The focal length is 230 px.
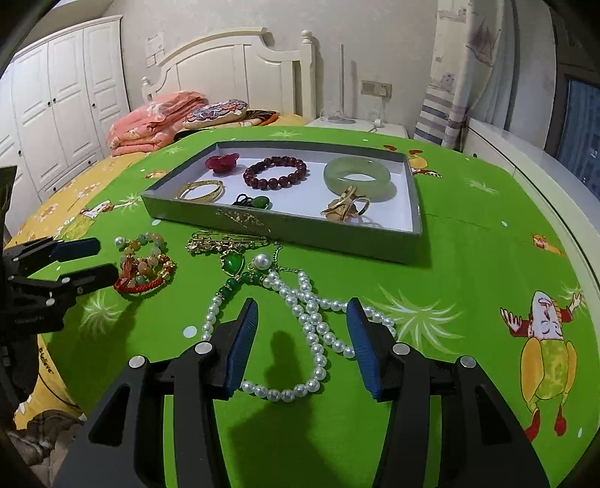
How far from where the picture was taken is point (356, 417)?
0.313 ft

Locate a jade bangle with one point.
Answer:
[356,173]

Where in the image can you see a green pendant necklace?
[233, 262]

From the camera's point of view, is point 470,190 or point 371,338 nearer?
point 371,338

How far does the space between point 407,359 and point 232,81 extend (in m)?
1.666

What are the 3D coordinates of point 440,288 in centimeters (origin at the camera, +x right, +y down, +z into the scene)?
(10.4, 3.0, 15.1)

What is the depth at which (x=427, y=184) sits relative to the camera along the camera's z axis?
0.265 metres

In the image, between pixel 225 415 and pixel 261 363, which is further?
pixel 261 363

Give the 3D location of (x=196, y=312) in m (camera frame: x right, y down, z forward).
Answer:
(-0.075, 0.045, 0.148)

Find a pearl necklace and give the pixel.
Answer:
(311, 330)

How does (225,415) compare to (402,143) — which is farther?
(402,143)

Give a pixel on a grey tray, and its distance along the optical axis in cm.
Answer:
(284, 229), 18.3 cm

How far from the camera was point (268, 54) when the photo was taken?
1.004m

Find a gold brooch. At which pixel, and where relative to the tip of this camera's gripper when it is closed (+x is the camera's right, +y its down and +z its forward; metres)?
(224, 244), offset (-0.068, -0.040, 0.064)

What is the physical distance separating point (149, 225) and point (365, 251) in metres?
0.238

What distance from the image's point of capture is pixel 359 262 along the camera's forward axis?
0.573 feet

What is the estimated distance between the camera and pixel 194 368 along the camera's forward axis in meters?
0.064

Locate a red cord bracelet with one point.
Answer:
[144,268]

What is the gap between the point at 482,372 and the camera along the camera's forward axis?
0.177 ft

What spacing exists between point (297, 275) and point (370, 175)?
0.590 ft

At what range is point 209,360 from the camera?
0.071 metres

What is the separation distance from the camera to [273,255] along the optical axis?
7.32 inches

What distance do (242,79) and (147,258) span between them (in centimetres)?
148.6
